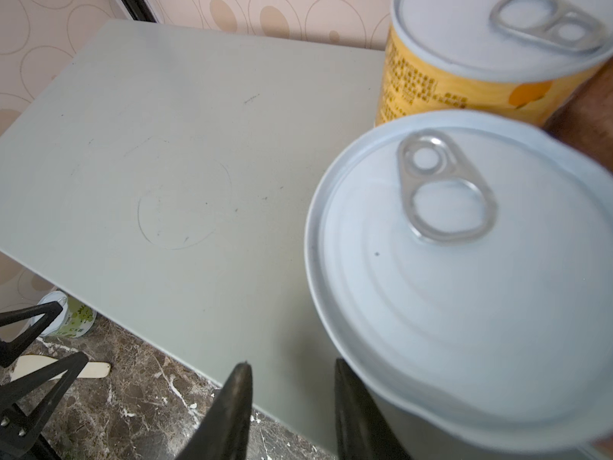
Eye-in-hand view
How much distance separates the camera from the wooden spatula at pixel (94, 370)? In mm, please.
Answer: Approximately 459 millimeters.
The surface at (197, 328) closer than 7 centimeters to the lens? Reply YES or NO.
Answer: NO.
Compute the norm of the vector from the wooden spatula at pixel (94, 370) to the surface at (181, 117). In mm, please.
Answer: Approximately 526 millimeters.
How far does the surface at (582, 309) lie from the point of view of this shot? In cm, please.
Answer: Approximately 5.7 centimeters.
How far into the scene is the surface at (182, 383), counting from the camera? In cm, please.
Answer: Approximately 43.9 centimeters.
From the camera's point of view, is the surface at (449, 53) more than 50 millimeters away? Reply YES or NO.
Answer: YES.
